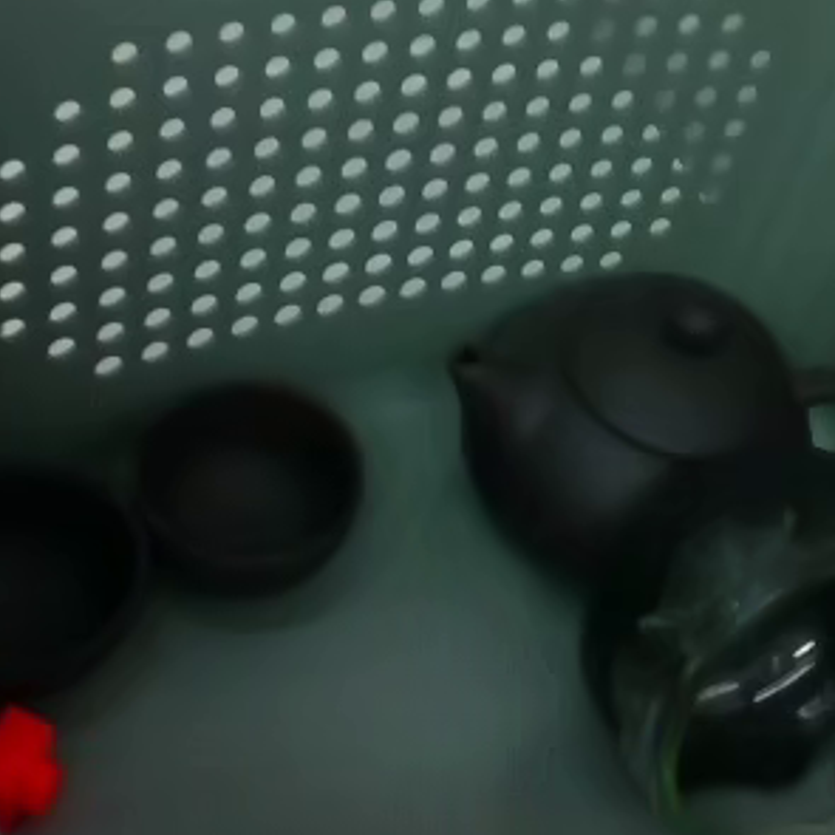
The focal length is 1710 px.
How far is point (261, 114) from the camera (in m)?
0.325
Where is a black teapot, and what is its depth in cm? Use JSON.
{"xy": [629, 414], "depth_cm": 36.5}
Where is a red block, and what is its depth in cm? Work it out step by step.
Position in the image: (15, 765)
Endpoints: (9, 709), (30, 818)
Span in the image = sqrt((30 - 9)^2 + (818 - 709)^2) = 111 px
Actual span: about 2.0 cm
Distance from the camera = focal length * actual span / span in the image = 1710 * 2.0 / 111 = 30.8 cm
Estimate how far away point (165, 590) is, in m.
0.362
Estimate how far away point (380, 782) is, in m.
0.344
